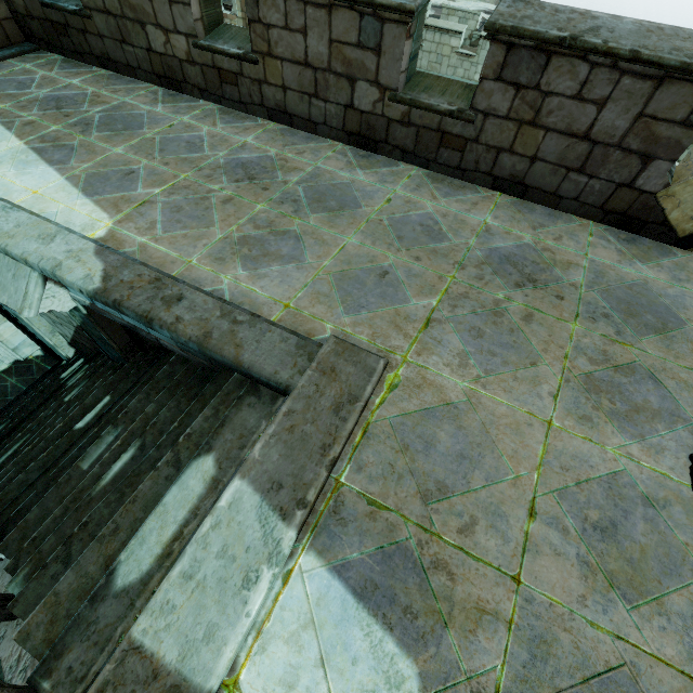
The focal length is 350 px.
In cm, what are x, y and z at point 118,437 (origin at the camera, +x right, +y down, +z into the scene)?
(-247, 99, 375)

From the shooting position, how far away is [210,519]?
2191 mm

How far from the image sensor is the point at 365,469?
2.52 m

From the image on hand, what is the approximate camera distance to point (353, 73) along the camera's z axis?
177 inches

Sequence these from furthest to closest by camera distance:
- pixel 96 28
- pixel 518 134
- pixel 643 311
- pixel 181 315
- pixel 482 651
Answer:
pixel 96 28, pixel 518 134, pixel 643 311, pixel 181 315, pixel 482 651

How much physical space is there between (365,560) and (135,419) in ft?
9.97

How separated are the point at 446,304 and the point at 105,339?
4679 mm

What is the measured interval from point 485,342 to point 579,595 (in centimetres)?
193

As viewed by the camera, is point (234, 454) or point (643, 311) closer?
point (234, 454)

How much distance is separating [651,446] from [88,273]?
16.9ft

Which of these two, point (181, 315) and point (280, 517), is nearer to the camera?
point (280, 517)

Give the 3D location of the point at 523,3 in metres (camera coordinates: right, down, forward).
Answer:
(1.88, -3.64, 3.68)

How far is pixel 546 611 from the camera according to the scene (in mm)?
2107

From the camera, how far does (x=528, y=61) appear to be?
12.0 ft

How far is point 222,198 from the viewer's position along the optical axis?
14.0 ft

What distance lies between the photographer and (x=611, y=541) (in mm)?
2346

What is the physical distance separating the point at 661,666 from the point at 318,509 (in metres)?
2.16

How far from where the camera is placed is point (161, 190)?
4.31 metres

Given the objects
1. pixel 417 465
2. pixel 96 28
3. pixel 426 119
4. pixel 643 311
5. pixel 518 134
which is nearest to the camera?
pixel 417 465

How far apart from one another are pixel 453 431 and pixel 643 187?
379cm

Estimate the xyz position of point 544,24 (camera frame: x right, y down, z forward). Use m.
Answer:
(1.99, -3.25, 3.49)

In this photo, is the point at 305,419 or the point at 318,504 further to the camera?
the point at 305,419

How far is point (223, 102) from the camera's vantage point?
18.6 feet
